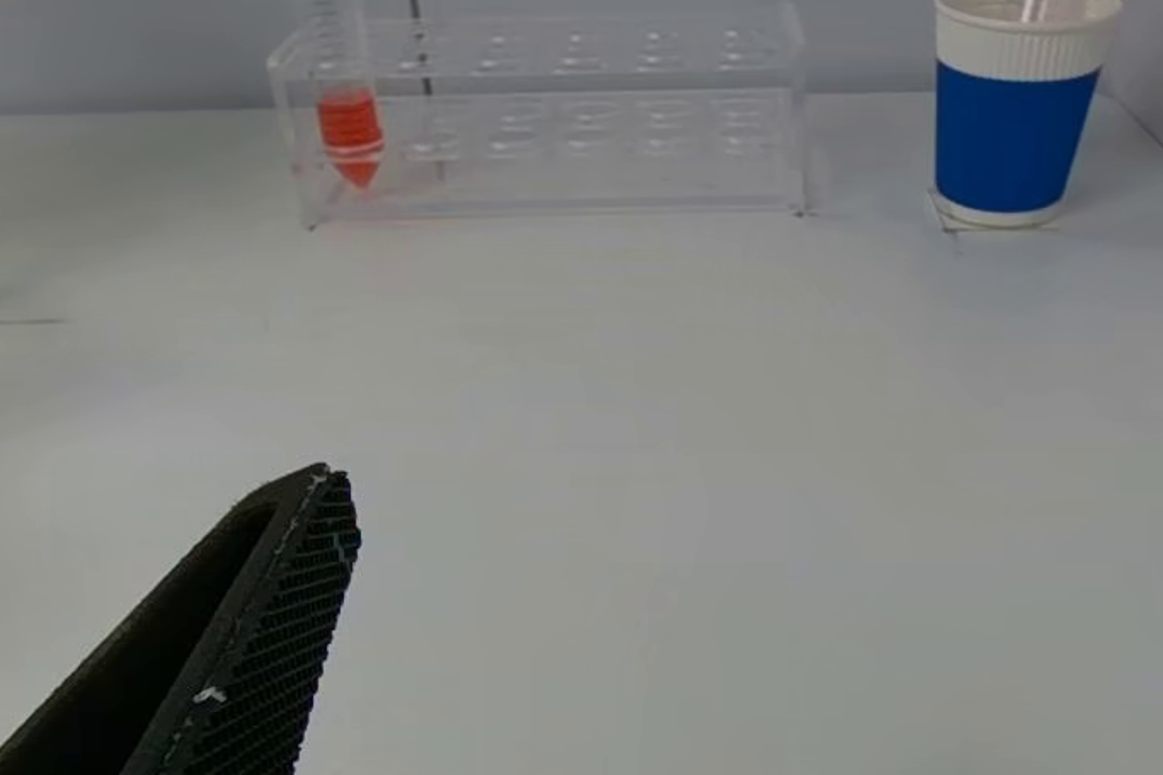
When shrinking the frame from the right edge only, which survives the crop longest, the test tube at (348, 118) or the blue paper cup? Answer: The test tube.
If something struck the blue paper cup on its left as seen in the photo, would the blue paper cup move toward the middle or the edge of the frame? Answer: The edge.
